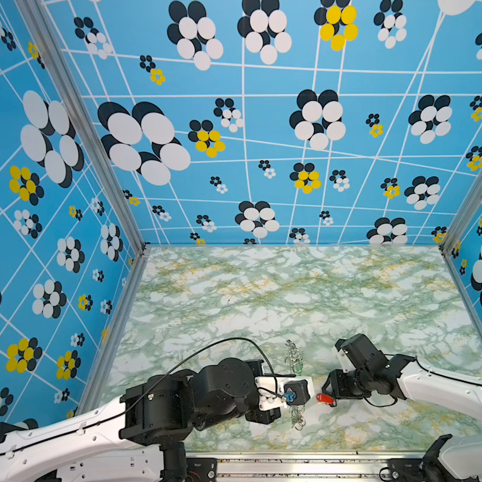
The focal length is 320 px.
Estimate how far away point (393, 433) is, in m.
0.810
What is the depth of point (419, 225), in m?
1.188
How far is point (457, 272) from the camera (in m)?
1.199
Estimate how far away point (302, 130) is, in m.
0.926
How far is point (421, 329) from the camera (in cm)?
99.6
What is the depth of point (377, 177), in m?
1.042
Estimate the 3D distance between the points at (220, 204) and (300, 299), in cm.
42.9
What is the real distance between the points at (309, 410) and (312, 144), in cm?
75.5
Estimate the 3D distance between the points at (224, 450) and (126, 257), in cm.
76.5
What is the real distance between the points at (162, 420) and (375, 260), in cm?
96.8
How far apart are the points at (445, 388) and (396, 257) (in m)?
0.725
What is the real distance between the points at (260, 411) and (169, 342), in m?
0.544
